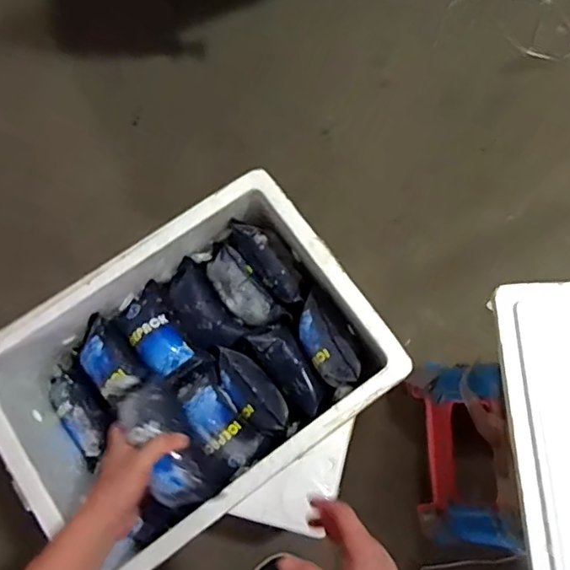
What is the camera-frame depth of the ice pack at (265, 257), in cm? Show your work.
Opposite edges: (233, 220), (301, 301)
Real size across the line of sight ≈ 16.4 cm
Apparent size = √((301 − 233)² + (301 − 220)²) = 106 px
Focal length ≈ 550 px
Depth = focal length × real size ÷ apparent size = 550 × 16.4 ÷ 106 = 85.1 cm
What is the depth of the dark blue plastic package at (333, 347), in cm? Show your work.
Opposite edges: (306, 297), (355, 383)
Real size across the line of sight ≈ 14.6 cm
Apparent size = √((355 − 306)² + (383 − 297)²) = 99 px
Depth = focal length × real size ÷ apparent size = 550 × 14.6 ÷ 99 = 81.1 cm
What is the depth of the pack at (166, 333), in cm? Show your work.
Opposite edges: (132, 296), (191, 378)
Real size across the line of sight ≈ 15.2 cm
Apparent size = √((191 − 132)² + (378 − 296)²) = 101 px
Depth = focal length × real size ÷ apparent size = 550 × 15.2 ÷ 101 = 82.8 cm
